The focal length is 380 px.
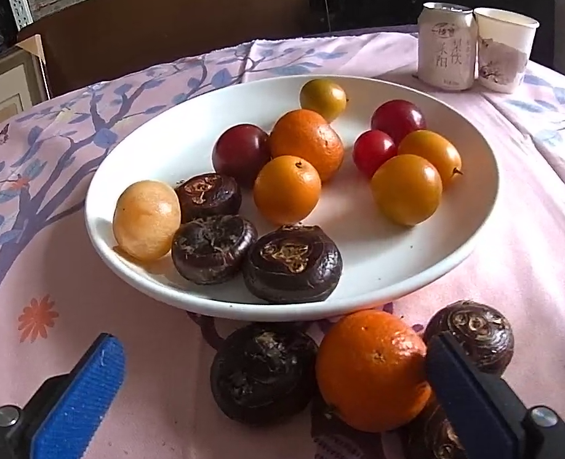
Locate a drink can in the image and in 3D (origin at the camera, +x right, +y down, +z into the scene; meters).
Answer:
[448,44], at (0.167, -0.185, 0.322)

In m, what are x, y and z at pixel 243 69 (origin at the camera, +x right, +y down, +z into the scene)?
(-0.047, -0.195, 0.431)

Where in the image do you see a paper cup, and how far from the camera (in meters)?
(504, 48), 0.306 meters

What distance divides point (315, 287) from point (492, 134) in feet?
0.774

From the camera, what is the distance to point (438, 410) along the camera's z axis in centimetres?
11.2

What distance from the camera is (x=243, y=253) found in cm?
17.0

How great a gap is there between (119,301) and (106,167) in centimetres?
9.7

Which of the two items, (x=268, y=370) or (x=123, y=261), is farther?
(x=123, y=261)

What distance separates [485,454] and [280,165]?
0.159 meters

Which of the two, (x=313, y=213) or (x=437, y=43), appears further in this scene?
(x=437, y=43)

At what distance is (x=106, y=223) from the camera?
19.3cm

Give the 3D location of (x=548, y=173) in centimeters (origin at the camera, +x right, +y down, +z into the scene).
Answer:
(20.1, -4.3, 23.3)

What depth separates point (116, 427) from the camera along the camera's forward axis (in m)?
0.137

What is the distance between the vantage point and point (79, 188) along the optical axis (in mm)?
283

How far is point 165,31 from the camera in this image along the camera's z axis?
0.966 m

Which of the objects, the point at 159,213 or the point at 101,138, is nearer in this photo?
the point at 159,213

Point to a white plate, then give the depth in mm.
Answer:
[154,136], 276 mm

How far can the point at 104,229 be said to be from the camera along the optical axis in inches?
7.27

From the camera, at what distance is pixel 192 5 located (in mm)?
941

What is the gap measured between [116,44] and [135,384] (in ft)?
3.592
